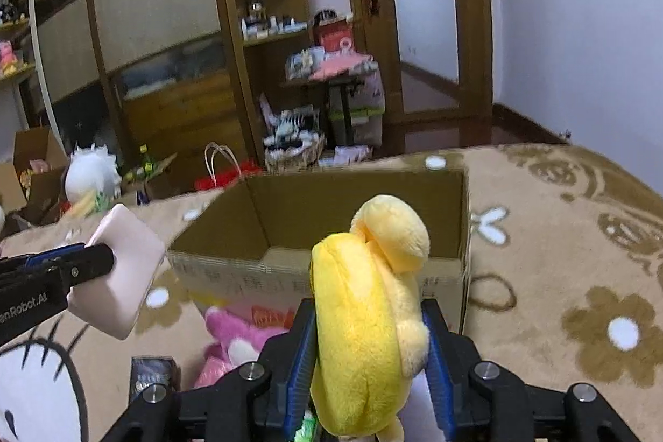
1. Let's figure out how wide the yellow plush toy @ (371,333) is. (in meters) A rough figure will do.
The breadth of the yellow plush toy @ (371,333) is about 0.03 meters.
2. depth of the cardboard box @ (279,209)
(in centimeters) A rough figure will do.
The distance between the lens and the cardboard box @ (279,209) is 37 centimeters.
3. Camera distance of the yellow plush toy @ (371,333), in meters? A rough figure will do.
Measured from the camera, the yellow plush toy @ (371,333) is 0.09 meters away.
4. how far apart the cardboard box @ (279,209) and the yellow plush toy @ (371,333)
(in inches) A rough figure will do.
The Euclidean distance from the cardboard box @ (279,209) to the yellow plush toy @ (371,333) measures 12 inches.
